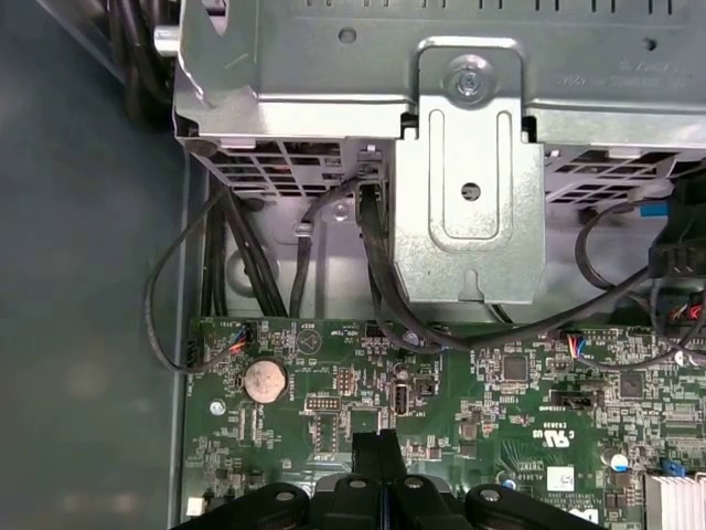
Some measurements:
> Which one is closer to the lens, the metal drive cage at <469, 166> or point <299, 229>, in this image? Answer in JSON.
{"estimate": "metal drive cage at <469, 166>"}
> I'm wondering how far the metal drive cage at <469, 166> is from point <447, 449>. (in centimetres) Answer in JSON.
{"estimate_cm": 14.2}
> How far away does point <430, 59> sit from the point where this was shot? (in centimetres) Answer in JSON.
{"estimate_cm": 14.2}
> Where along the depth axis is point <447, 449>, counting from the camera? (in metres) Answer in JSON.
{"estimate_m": 0.213}
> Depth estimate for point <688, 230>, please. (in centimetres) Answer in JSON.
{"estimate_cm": 16.0}
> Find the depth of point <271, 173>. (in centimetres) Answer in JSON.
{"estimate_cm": 18.8}
